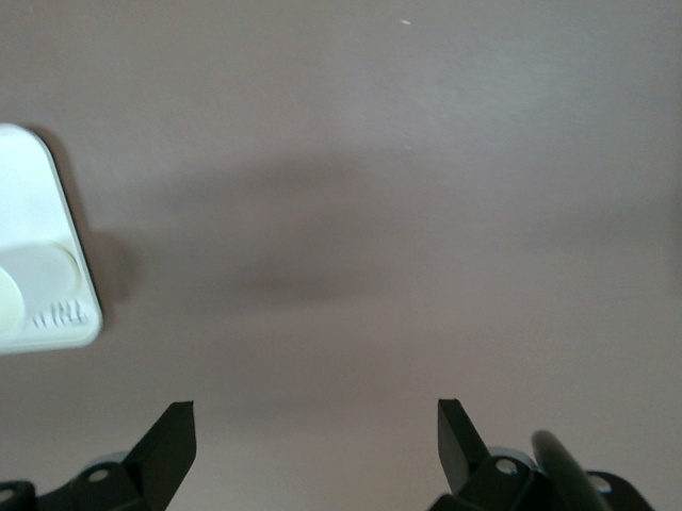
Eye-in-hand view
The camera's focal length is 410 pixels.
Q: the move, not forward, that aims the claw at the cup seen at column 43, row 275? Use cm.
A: left by 26.0 cm / up by 1.9 cm
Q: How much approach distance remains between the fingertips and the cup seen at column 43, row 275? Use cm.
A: 21.3 cm
